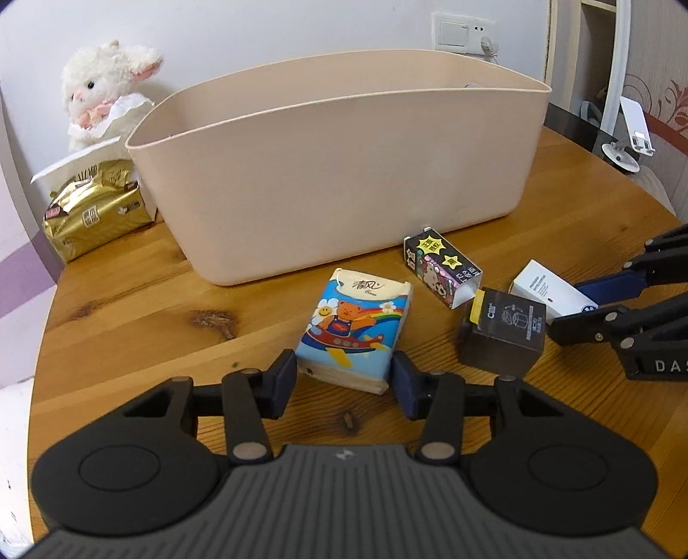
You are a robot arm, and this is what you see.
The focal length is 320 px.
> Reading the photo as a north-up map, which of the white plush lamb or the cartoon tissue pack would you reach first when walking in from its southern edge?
The cartoon tissue pack.
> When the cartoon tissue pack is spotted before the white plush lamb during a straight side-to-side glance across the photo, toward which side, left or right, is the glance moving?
Left.
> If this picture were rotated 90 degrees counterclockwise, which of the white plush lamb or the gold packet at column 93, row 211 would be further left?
The white plush lamb.
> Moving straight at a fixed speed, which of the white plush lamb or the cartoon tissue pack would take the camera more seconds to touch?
The white plush lamb.
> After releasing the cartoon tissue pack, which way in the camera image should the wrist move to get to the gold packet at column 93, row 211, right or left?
Left.
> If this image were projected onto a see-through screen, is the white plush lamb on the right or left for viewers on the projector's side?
Left.
